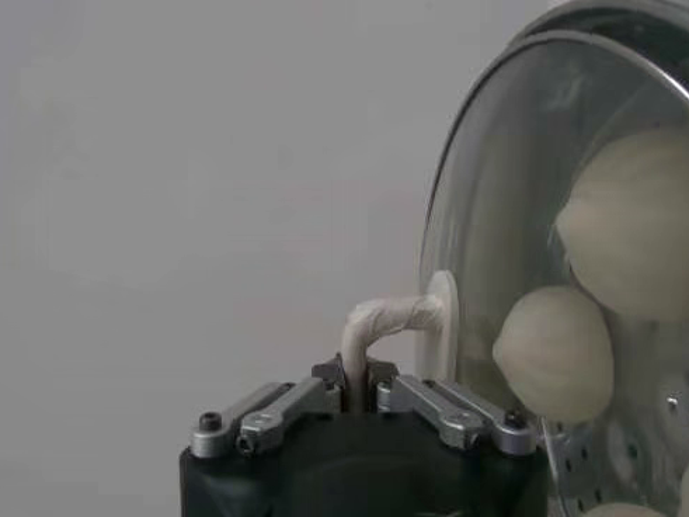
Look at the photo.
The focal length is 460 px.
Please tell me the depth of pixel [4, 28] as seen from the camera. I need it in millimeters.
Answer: 440 millimeters
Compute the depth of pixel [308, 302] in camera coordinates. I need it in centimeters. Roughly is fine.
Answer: 48 centimeters
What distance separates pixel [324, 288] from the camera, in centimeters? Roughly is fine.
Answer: 48 centimeters
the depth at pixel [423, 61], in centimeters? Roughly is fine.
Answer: 47 centimeters
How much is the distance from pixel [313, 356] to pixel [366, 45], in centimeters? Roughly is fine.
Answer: 32 centimeters
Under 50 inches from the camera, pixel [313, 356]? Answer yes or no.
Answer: yes
